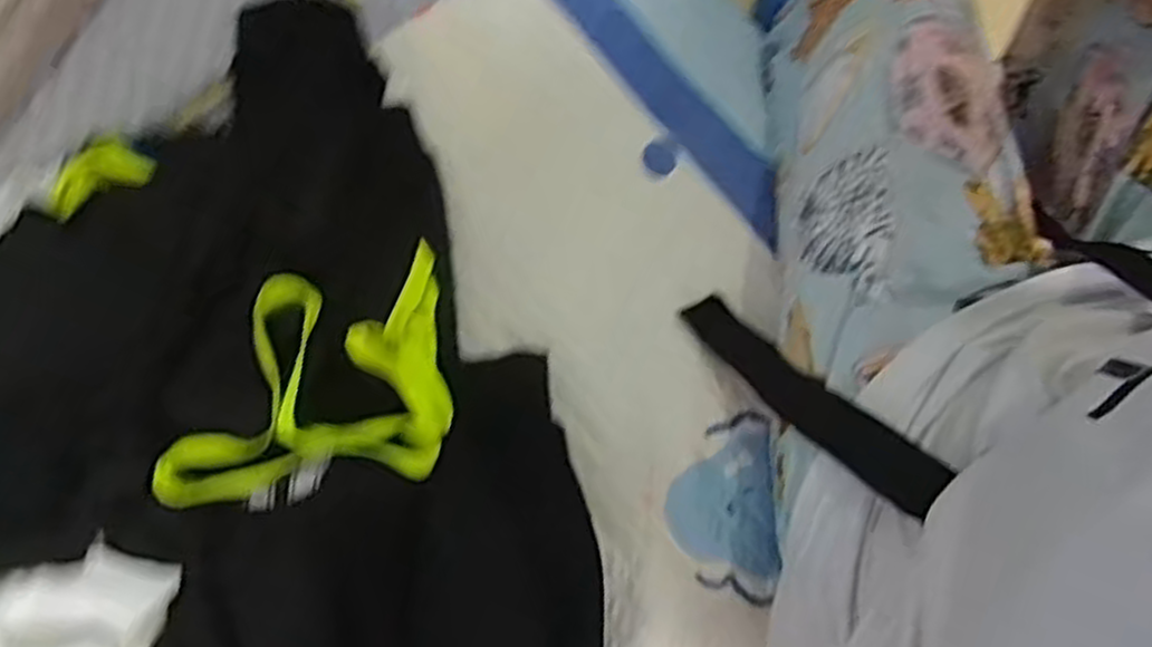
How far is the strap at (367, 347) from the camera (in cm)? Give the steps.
Opposite edges: (159, 456), (438, 454)
True span ≈ 19.2 cm
Span in the image = √((438 − 159)² + (456 − 454)²) = 279 px
Focal length ≈ 870 px
Depth = focal length × true span / span in the image = 870 × 19.2 / 279 = 59.9 cm
